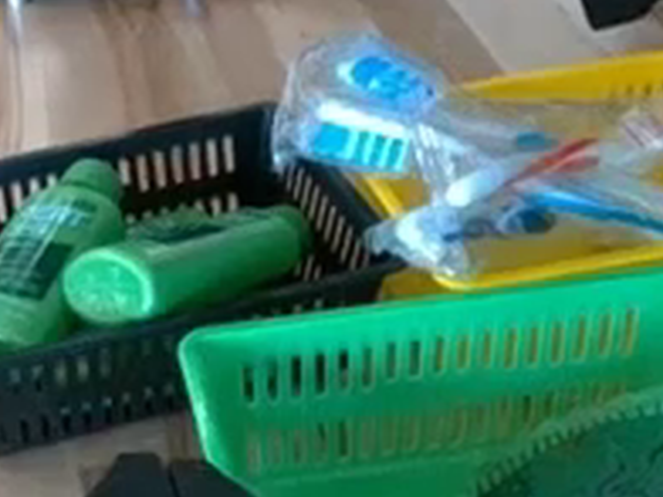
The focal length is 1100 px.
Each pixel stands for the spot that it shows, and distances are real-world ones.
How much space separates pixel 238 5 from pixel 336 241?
28.8 cm

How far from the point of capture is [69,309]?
1.109ft

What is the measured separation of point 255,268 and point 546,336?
0.294 feet

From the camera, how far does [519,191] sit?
363 millimetres

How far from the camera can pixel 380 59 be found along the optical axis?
0.39m

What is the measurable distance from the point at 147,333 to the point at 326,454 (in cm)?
6.8

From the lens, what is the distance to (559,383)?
1.168ft

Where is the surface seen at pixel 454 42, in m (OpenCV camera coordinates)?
(0.058, -0.104, 0.597)

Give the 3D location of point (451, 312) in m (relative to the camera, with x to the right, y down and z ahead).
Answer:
(0.032, 0.019, 0.332)

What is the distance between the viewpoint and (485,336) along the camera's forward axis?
34.0 cm

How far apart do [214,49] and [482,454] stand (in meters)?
0.31

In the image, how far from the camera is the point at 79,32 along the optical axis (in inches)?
23.96

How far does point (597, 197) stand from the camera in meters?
0.39

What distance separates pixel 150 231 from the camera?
0.37m

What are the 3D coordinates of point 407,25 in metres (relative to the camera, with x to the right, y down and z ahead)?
(0.035, -0.116, 0.612)

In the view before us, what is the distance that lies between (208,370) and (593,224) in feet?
0.47

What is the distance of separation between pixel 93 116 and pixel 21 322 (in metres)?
0.23

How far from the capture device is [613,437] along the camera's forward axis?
0.31 meters
